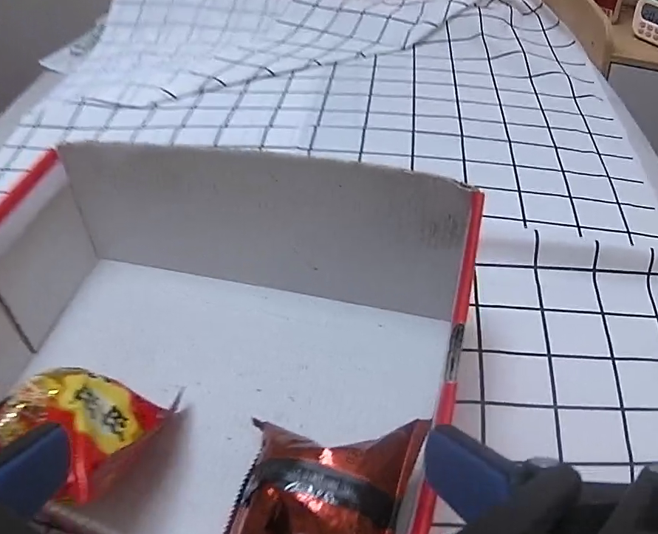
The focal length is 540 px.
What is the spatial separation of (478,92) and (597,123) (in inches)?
5.48

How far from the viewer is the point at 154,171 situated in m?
0.339

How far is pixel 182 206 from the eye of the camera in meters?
0.354

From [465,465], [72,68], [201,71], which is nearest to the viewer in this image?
[465,465]

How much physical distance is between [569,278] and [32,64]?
1164mm

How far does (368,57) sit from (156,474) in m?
0.552

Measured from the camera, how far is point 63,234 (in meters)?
0.364

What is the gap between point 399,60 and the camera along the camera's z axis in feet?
2.118

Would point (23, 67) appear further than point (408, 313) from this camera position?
Yes

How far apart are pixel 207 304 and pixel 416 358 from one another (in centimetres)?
14.8

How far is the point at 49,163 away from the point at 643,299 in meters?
0.439

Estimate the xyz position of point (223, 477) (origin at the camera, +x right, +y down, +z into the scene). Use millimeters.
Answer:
(-57, 117, 286)

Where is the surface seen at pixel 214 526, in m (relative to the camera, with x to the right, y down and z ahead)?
(-0.058, 0.138, 0.264)

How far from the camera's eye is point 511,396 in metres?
0.318

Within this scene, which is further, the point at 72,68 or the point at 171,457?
the point at 72,68

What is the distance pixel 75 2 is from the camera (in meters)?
0.946

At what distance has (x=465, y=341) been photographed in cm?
34.9

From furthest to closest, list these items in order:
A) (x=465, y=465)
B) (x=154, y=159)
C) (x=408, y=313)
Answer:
(x=408, y=313) → (x=154, y=159) → (x=465, y=465)

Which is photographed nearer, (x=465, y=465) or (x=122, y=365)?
(x=465, y=465)

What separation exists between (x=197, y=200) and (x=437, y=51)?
0.449m

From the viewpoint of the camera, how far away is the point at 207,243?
1.218ft

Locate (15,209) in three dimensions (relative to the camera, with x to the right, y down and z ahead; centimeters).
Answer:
(-19.7, -3.9, 30.9)

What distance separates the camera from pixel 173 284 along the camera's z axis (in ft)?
1.283
